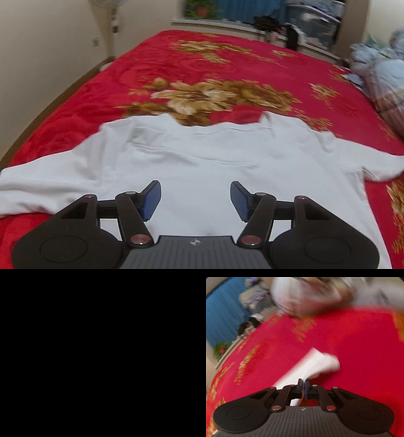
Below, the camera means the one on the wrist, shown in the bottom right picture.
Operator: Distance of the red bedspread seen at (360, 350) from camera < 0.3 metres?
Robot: yep
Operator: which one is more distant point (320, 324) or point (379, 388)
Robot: point (320, 324)
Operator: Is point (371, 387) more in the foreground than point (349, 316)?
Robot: yep
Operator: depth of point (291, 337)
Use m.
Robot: 0.405 metres
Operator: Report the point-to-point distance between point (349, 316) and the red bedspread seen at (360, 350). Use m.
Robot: 0.199 metres
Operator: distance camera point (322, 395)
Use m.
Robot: 0.075 metres
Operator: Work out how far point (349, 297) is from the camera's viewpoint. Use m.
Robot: 0.348 metres
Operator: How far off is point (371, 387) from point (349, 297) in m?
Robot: 0.441 metres
